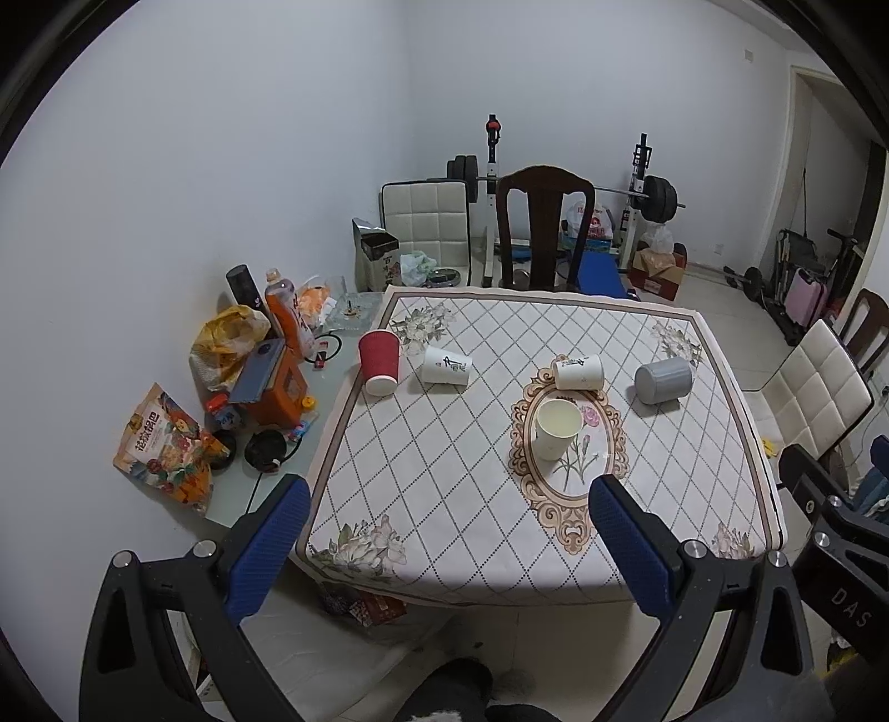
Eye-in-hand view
- What does the red cup near x=379, y=362 measure across? Roughly is fine.
- Something like 3 inches.
- What's the as-the-crow-flies distance from the orange box near x=273, y=389 to the grey cup near x=663, y=379? Roughly is fine.
- Roughly 28 inches.
- Along whichever side is longest, how long is the red cup near x=379, y=362? Roughly is fine.
- 5 inches, roughly.
- Length of the straight line joining the white printed cup near x=578, y=371 and the cream paper cup near x=557, y=436? Roughly is fine.
- My estimate is 7 inches.
- Need the farther of the red cup near x=379, y=362 and the cream paper cup near x=557, y=436 from the camera.
- The red cup lies farther out.
